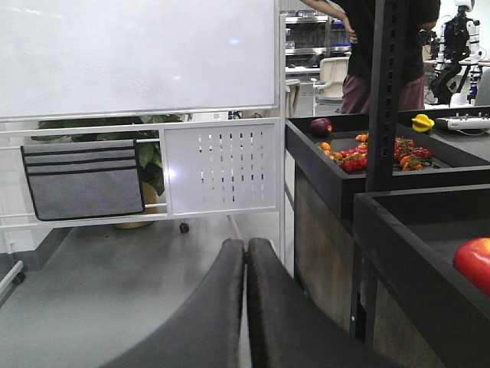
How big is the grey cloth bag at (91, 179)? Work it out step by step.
True span ≈ 39.6 cm
Edges: (28, 183), (139, 177)
Span in the image = √((139 − 28)² + (183 − 177)²) = 111 px
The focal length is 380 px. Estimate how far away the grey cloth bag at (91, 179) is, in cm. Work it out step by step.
Distance from the camera = focal length × true span / span in the image = 380 × 39.6 / 111 = 135.6 cm
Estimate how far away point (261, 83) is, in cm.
138.4
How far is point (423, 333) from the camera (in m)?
0.55
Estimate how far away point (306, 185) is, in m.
1.38
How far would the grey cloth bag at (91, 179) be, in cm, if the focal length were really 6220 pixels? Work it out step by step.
Distance from the camera = focal length × true span / span in the image = 6220 × 39.6 / 111 = 2219.0 cm
